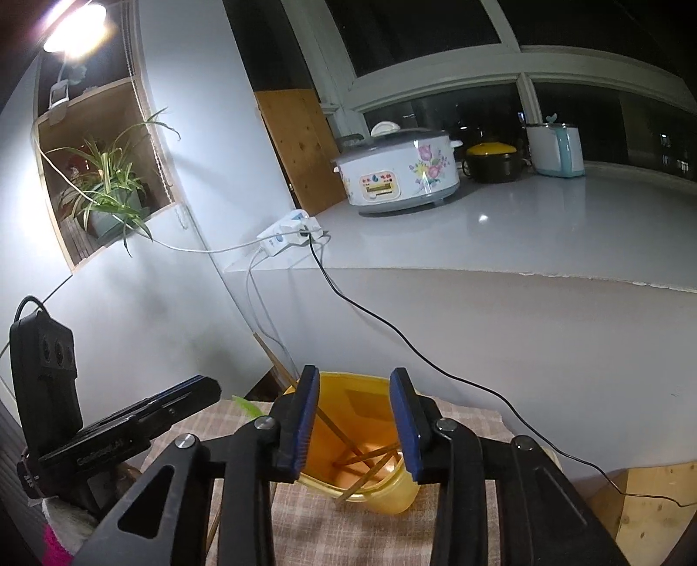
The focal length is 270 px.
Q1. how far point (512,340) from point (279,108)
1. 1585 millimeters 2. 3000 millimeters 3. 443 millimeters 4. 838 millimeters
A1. 4

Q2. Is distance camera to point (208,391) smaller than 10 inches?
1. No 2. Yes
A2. 2

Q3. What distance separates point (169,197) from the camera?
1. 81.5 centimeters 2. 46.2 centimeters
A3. 2

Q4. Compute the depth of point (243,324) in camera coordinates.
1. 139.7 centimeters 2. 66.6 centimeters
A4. 2

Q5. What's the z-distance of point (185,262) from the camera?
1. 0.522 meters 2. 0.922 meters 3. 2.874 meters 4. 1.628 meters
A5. 1

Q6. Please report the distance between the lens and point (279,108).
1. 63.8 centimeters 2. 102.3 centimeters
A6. 1

